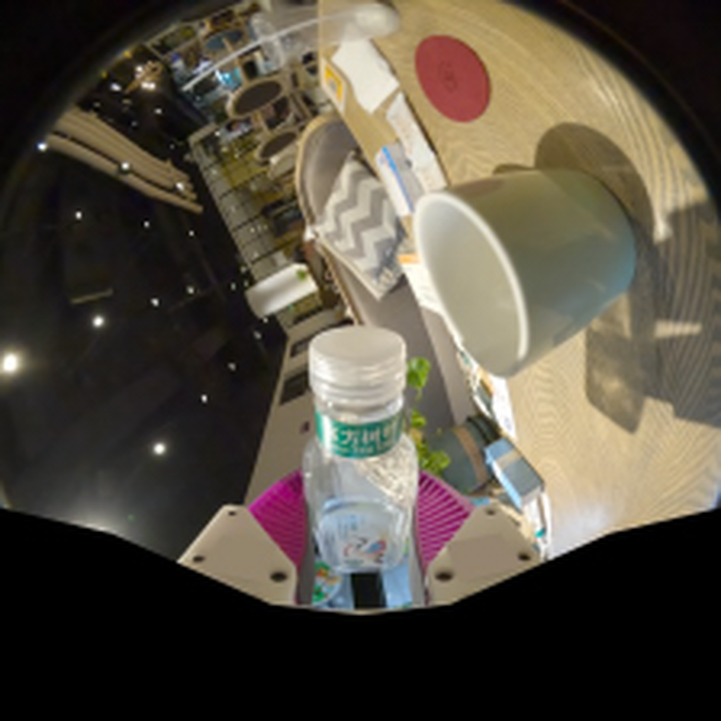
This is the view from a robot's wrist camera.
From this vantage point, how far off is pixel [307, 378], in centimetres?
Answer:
About 435.9 centimetres.
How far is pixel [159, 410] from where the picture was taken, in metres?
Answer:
About 2.337 metres.
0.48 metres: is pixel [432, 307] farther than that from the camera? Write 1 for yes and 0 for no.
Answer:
0
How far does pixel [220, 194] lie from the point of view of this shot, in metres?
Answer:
About 4.918 metres.
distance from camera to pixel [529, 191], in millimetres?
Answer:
About 75 millimetres.
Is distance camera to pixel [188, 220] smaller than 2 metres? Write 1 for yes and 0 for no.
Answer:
0
